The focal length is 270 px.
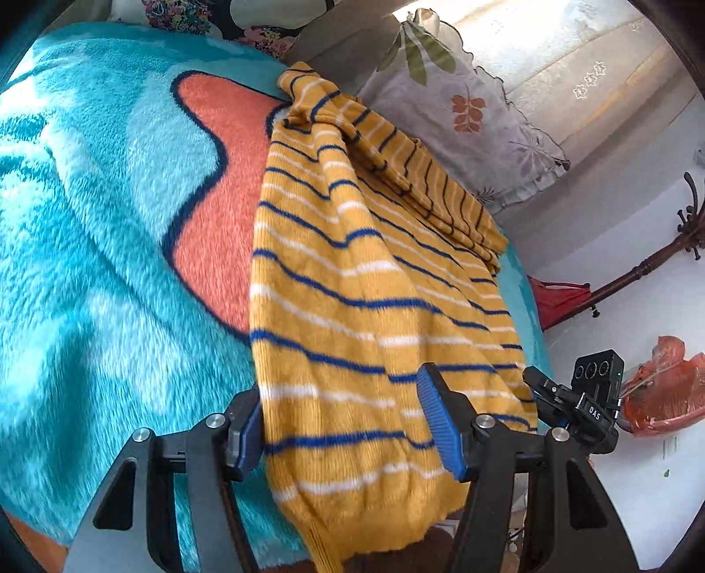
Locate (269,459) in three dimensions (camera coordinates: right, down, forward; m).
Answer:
(-0.030, 0.060, 0.084)

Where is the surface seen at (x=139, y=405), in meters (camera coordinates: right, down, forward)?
(-0.080, 0.042, 0.074)

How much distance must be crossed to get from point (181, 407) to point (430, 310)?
0.147 metres

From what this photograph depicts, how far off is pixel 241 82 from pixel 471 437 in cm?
33.5

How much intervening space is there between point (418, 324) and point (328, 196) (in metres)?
0.108

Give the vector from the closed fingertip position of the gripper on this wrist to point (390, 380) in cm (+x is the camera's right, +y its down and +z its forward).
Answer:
(2.2, 1.2, 1.3)

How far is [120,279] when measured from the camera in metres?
0.085

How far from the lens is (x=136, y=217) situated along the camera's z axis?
95 millimetres

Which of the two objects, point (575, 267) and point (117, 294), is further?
point (575, 267)

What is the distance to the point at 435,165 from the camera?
337 millimetres

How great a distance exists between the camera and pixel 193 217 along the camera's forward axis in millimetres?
122

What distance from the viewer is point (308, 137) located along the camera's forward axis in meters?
0.210

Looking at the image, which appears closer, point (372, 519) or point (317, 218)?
point (372, 519)

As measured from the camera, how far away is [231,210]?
0.454 ft

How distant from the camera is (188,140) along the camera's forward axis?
0.137 meters

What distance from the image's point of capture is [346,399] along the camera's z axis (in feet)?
0.396

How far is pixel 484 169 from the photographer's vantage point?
454 mm

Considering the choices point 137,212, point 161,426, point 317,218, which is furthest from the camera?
point 317,218

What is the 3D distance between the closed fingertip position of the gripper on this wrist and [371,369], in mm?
17

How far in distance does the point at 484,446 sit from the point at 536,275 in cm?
106.8

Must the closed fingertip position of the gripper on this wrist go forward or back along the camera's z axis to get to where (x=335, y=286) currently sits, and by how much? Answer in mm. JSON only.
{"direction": "forward", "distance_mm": 21}

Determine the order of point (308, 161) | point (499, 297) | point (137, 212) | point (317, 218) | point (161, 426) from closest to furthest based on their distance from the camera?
point (161, 426) < point (137, 212) < point (317, 218) < point (308, 161) < point (499, 297)

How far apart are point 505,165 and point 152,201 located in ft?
1.875

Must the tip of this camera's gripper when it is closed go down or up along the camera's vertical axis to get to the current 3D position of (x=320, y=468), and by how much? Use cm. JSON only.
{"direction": "down", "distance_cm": 3.5}

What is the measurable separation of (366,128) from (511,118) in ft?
1.134

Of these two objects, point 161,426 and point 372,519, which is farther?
point 372,519

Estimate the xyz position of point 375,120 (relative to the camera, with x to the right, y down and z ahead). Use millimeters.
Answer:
(26, -188, 247)
